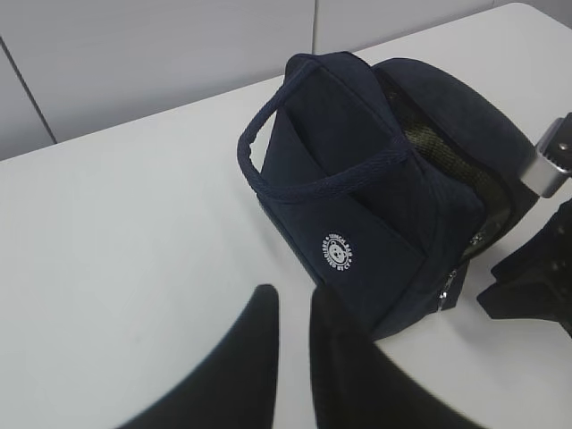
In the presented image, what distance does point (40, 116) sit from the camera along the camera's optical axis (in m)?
0.562

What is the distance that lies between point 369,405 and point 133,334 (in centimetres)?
38.9

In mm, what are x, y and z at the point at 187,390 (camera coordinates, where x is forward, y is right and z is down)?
(71, -16, 31)

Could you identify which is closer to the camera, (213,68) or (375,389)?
(375,389)

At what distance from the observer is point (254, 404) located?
0.067 metres

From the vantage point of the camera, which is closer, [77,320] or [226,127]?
[77,320]

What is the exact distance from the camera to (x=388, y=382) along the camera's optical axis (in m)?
0.073

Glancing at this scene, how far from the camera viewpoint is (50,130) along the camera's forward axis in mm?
583

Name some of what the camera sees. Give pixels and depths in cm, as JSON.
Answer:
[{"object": "bag", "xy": [384, 206], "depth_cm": 30.6}]

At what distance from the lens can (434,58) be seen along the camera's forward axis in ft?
2.331

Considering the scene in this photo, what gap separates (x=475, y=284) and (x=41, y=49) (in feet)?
1.761

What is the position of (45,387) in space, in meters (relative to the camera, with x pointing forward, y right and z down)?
(0.380, -0.207, 0.161)

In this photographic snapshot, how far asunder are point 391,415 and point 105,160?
21.76 inches

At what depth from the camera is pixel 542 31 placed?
2.512 feet

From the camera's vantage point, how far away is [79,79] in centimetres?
55.2

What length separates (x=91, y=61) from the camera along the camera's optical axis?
54.3 centimetres

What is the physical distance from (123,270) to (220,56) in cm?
34.2

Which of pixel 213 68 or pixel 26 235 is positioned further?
pixel 213 68
